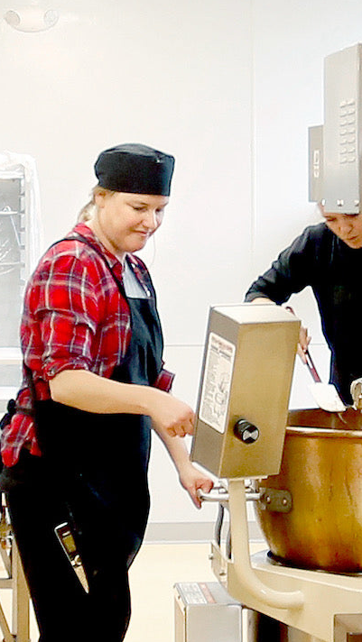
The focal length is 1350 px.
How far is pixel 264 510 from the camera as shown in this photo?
8.68 ft

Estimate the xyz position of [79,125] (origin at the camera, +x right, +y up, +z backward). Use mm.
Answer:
(-469, 904, -6286)

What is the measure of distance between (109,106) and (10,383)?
1372 mm

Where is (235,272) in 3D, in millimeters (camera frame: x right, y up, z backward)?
(253, 226, -6386)

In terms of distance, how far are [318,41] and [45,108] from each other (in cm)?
131

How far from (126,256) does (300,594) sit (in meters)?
0.85

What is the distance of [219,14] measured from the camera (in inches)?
249

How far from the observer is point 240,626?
2749 millimetres

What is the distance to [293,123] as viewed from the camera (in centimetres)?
635

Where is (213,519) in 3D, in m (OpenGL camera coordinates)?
(0.15, -0.94, -6.40)

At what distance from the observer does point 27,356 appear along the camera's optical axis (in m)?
2.85

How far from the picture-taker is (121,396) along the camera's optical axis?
266cm

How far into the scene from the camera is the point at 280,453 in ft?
8.02

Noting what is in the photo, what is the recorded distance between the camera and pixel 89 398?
2675 millimetres

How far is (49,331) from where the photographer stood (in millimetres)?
2746

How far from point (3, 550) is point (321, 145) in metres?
1.82

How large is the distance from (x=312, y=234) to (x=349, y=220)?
26 centimetres
